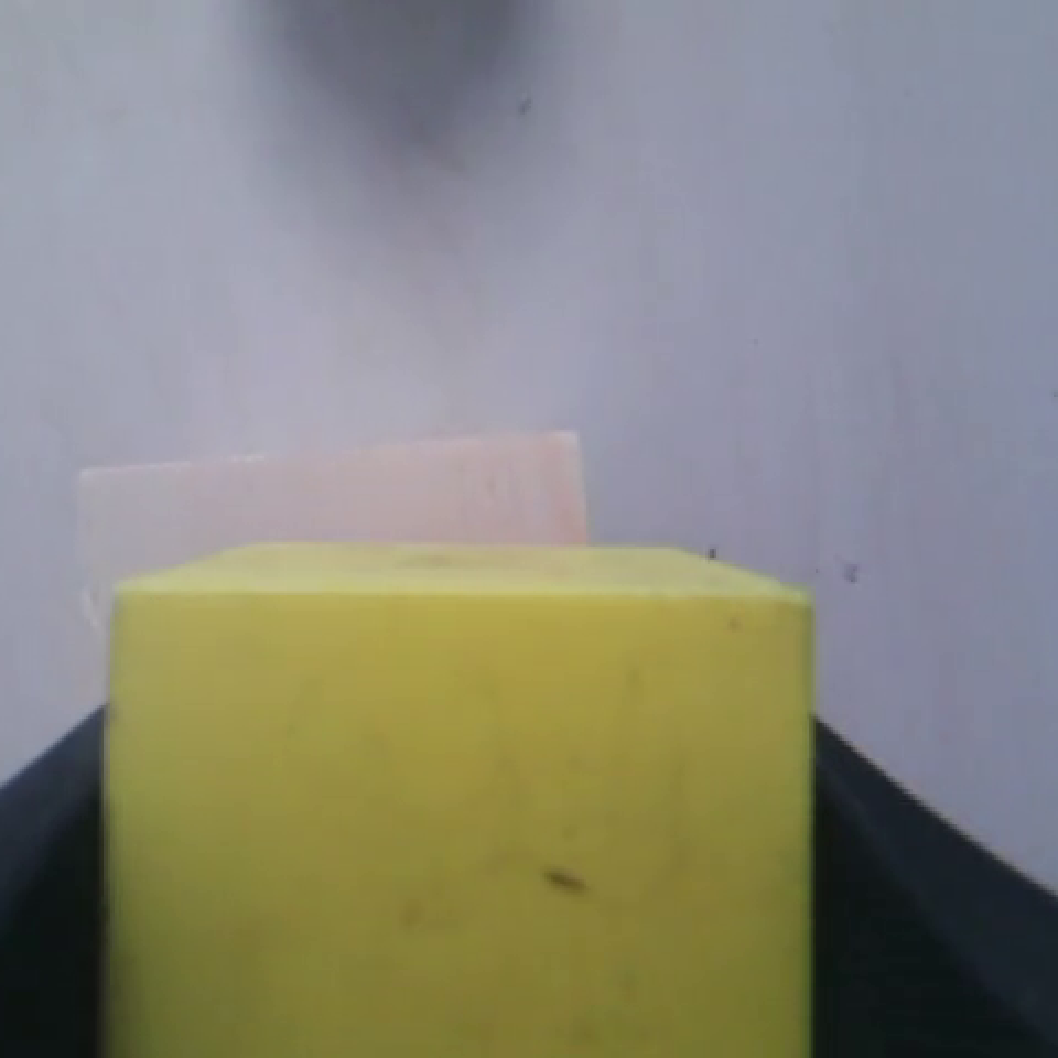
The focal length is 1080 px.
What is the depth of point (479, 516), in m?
0.168
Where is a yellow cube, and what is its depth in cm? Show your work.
Pixel: (450, 803)
Endpoints: (106, 801), (810, 801)
Size in pixels = 810 − 106 = 704 px
Real size ≈ 5.3 cm
Distance from the camera = focal length × real size / size in pixels = 1080 × 5.3 / 704 = 8.1 cm
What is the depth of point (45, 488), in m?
0.245
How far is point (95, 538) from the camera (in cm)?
16.8
